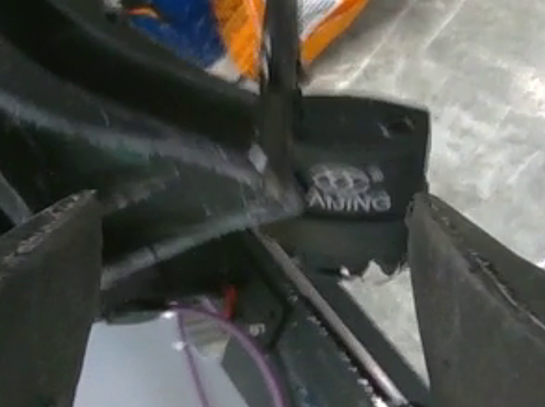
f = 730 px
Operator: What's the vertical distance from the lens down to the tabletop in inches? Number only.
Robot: 14.7
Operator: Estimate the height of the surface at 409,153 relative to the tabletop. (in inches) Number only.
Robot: 8.1
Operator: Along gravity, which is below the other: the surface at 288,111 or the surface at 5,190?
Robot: surface at 288,111
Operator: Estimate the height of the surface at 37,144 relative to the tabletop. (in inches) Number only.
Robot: 11.6
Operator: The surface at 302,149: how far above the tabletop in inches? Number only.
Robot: 9.1
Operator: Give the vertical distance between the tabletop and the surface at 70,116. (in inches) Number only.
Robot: 11.4
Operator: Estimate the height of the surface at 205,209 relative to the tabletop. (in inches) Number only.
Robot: 9.8
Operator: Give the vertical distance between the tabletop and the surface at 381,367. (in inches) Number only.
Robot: 0.0
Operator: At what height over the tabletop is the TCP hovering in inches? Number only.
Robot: 11.2
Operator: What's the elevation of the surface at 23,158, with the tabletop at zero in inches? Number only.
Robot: 11.7
